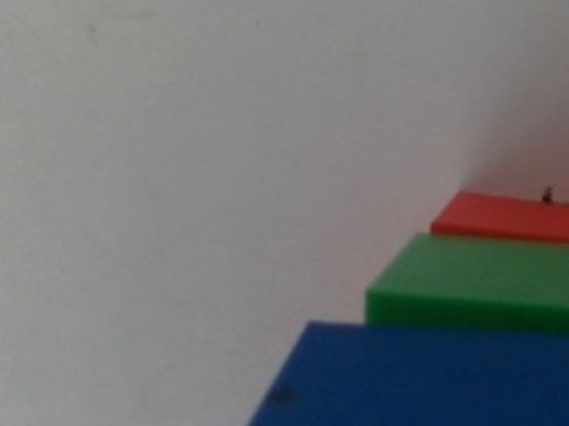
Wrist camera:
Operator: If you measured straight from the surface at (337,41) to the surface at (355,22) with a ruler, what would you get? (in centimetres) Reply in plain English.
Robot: Taking depth into account, the surface at (337,41) and the surface at (355,22) are 0.5 centimetres apart.
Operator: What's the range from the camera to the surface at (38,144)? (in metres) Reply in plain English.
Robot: From where the picture was taken, the surface at (38,144) is about 0.249 metres away.
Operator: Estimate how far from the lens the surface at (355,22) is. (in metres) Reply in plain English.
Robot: Relative to the camera, the surface at (355,22) sits at a depth of 0.233 metres.
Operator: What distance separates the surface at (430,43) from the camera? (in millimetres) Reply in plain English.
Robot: The surface at (430,43) has a depth from the camera of 230 millimetres.
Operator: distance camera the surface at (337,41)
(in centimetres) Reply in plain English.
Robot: The surface at (337,41) appears at a camera distance of 23.5 centimetres.
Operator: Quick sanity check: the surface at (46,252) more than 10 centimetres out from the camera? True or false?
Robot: true
